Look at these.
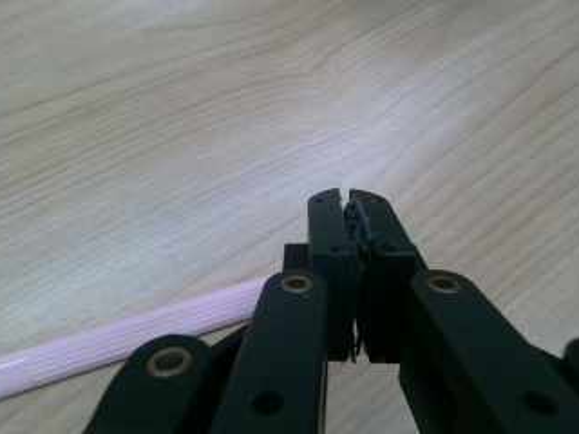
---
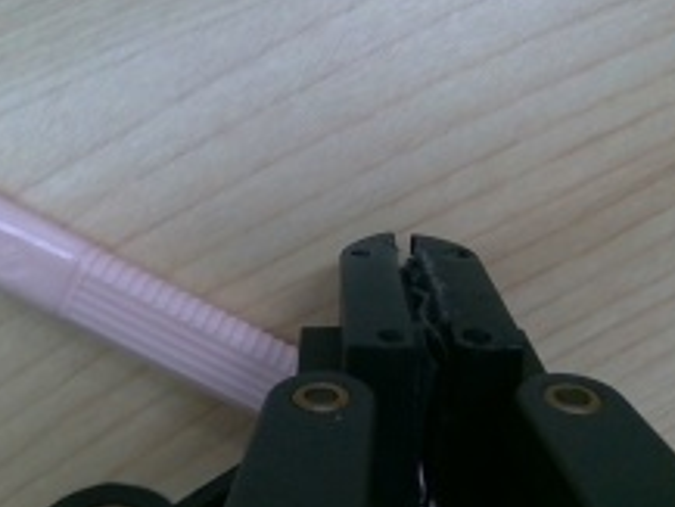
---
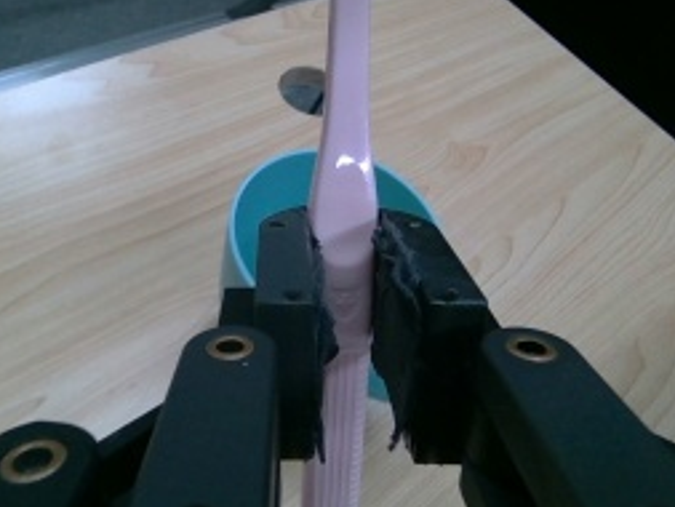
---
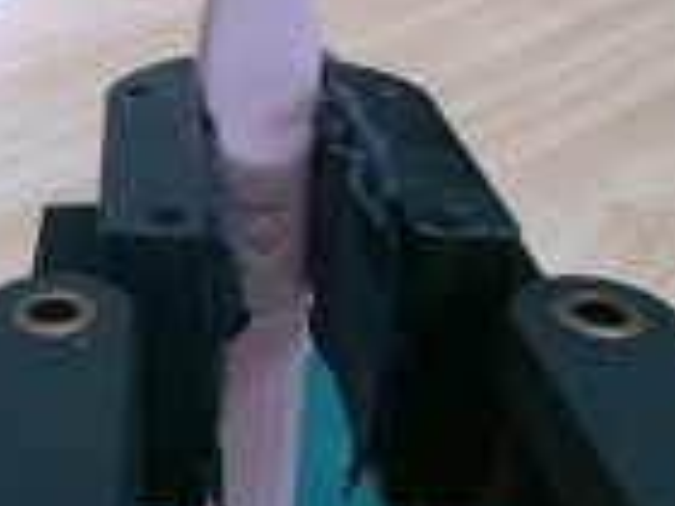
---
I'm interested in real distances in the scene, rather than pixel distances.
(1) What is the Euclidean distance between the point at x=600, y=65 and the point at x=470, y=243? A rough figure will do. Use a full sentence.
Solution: Measured in 3D, the distance from the point at x=600, y=65 to the point at x=470, y=243 is 13 inches.
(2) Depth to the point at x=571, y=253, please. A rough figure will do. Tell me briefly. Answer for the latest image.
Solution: The point at x=571, y=253 sits 13 inches from the camera.
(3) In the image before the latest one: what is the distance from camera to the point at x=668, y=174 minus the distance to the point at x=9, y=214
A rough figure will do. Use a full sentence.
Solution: The point at x=668, y=174 is more remote from the camera than the point at x=9, y=214 by 7 inches.
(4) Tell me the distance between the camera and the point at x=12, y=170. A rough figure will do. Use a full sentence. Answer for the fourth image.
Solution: The range from the camera to the point at x=12, y=170 is 12 inches.
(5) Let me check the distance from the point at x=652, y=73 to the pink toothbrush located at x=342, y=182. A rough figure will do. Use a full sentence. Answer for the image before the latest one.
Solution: Going straight from the point at x=652, y=73 to the pink toothbrush located at x=342, y=182 covers 42 inches.
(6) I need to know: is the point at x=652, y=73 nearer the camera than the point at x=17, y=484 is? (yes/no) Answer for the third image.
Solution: No.
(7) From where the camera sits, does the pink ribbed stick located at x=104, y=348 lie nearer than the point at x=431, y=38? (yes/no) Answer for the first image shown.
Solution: Yes.
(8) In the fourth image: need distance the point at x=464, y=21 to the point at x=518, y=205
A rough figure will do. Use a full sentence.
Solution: The vector from the point at x=464, y=21 to the point at x=518, y=205 has a length of 3 inches.
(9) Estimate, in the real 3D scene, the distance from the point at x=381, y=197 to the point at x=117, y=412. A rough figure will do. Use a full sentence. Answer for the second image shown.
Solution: The 3D distance between the point at x=381, y=197 and the point at x=117, y=412 comes to 2 inches.
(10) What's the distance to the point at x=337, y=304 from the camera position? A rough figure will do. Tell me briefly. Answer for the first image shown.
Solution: The camera depth at the point at x=337, y=304 is 3 inches.
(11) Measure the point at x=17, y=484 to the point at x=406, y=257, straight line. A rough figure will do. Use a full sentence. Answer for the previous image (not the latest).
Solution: As the crow flies, the point at x=17, y=484 to the point at x=406, y=257 is 2 inches.
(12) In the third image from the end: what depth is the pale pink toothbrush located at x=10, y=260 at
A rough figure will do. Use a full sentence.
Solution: The camera depth at the pale pink toothbrush located at x=10, y=260 is 4 inches.
